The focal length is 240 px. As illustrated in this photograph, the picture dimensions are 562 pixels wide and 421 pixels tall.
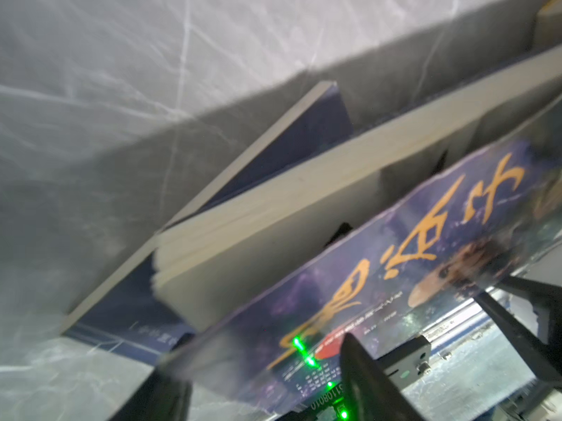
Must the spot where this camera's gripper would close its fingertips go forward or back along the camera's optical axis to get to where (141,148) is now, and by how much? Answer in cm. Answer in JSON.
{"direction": "back", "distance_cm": 2.0}

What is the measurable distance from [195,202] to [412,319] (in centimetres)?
14.6

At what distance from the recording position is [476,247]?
0.414 feet

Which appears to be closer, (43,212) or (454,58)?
(43,212)

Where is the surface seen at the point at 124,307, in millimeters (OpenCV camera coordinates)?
(-65, 38, 95)

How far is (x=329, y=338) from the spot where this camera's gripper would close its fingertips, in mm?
30

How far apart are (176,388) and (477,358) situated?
1.722 ft

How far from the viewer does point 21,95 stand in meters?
0.057

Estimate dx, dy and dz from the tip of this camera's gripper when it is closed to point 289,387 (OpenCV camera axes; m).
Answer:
(0.010, 0.035, 0.030)

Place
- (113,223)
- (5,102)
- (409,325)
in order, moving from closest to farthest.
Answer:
(5,102)
(113,223)
(409,325)

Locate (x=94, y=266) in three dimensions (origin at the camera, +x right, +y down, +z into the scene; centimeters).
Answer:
(-7.0, 2.0, 8.5)

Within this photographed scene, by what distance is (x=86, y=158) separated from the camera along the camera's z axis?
0.069 metres

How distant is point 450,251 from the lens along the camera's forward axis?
114 millimetres

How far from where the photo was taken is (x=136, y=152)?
0.073 m

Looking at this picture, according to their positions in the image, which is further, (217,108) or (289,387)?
(289,387)

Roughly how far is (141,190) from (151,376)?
55mm

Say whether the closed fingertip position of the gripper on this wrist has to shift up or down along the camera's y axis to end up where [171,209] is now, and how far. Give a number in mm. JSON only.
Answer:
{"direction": "up", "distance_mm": 52}

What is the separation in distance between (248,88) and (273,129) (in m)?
0.015

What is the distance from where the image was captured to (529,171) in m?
0.103

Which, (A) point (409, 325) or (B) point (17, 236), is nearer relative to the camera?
(B) point (17, 236)

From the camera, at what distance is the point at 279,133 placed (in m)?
0.085

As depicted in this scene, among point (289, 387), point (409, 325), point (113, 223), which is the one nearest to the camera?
point (113, 223)

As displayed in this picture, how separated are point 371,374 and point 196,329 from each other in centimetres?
6.0

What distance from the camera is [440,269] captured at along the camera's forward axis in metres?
0.122

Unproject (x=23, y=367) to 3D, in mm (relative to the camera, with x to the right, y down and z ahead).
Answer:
(-109, 62, 93)

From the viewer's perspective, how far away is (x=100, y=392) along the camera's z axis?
11.7 centimetres

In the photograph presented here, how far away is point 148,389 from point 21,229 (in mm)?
62
